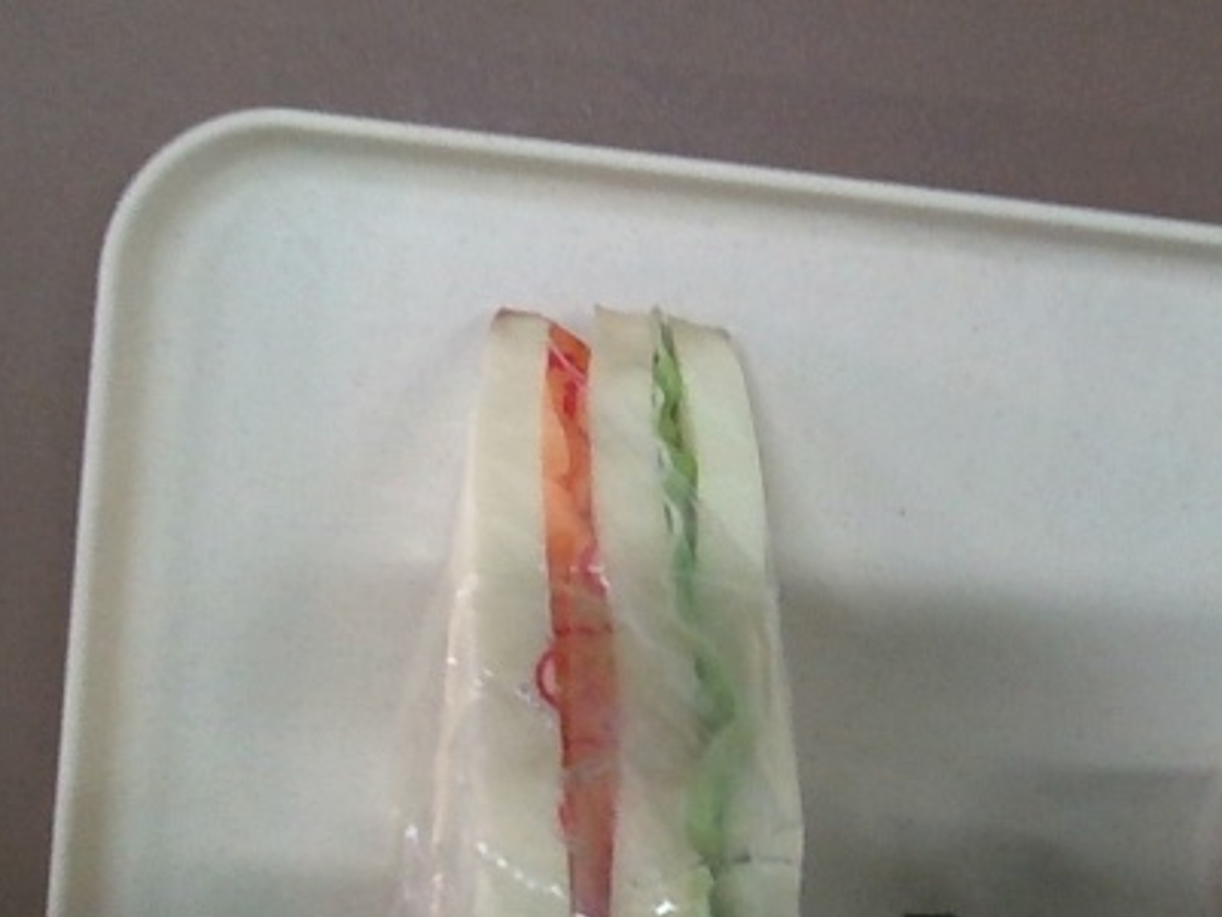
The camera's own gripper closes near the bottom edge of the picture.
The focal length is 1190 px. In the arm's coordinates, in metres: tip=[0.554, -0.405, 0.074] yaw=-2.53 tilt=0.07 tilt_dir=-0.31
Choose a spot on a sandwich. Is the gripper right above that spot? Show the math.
Sandwich: pixel (620, 808)
Going straight down, the gripper lands at: (546, 883)
Offset right in the image ≈ 0.011 m
Offset up in the image ≈ 0.016 m
Image right, in the arm's axes = (cos(yaw), sin(yaw)) = (cos(-2.53), sin(-2.53)) = (-0.819, -0.574)
Image up, in the arm's axes = (-sin(yaw), cos(yaw)) = (0.574, -0.819)
Move = offset right * image right + offset up * image up = 0.011 * (-0.819, -0.574) + 0.016 * (0.574, -0.819) = (0.000, -0.019) m
Goal = tip + move = (0.554, -0.405) + (0.000, -0.019) = (0.554, -0.424) m
Length of the move = sqrt(0.000^2 + (-0.019)^2) = 0.019 m
Lined up (within 0.02 m)? 0.019 < 0.02, so yes
